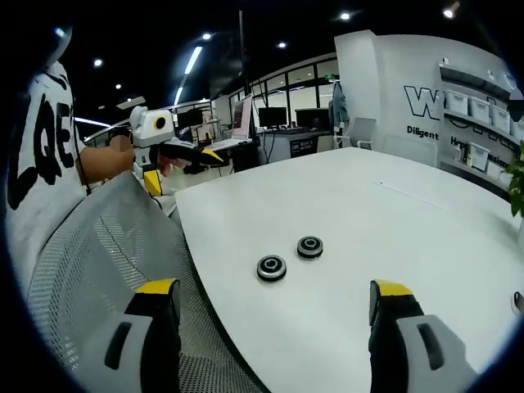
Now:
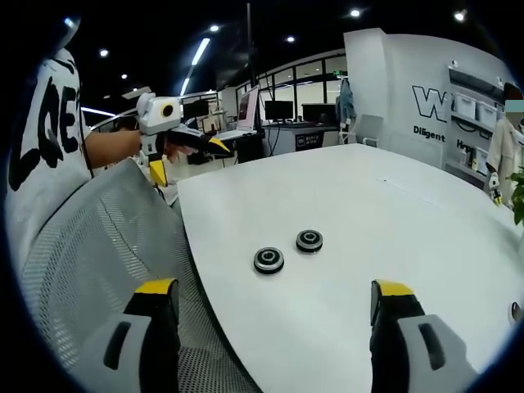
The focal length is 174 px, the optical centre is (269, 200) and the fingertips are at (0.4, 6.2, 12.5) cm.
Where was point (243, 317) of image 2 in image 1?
[249, 324]
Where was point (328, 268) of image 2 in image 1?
[328, 274]
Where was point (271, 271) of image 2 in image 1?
[274, 278]
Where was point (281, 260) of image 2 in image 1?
[283, 268]
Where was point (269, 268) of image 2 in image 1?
[272, 275]
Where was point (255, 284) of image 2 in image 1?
[258, 292]
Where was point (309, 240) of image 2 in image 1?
[309, 246]
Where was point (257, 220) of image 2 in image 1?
[257, 229]
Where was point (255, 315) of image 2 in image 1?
[260, 322]
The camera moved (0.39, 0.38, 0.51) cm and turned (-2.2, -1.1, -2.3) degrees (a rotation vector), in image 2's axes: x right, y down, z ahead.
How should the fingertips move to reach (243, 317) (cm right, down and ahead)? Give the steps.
In image 1: (249, 324)
Lens distortion: too large to triangulate
Estimated depth ≈ 17.1 cm
Right of the camera ≈ -3.1 cm
Down from the camera ≈ 13.8 cm
Offset = (right, down, depth) − fingertips = (-3.1, 13.8, 17.1) − (0.4, 6.2, 12.5) = (-3.5, 7.6, 4.6) cm
Between the fingers? no
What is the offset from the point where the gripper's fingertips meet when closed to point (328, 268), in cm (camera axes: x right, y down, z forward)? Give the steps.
In image 1: (328, 274)
Lens distortion: too large to triangulate
Estimated depth ≈ 22.7 cm
Right of the camera ≈ 8.6 cm
Down from the camera ≈ 9.9 cm
Offset = (right, down, depth) − fingertips = (8.6, 9.9, 22.7) − (0.4, 6.2, 12.5) = (8.2, 3.7, 10.2) cm
Between the fingers? no
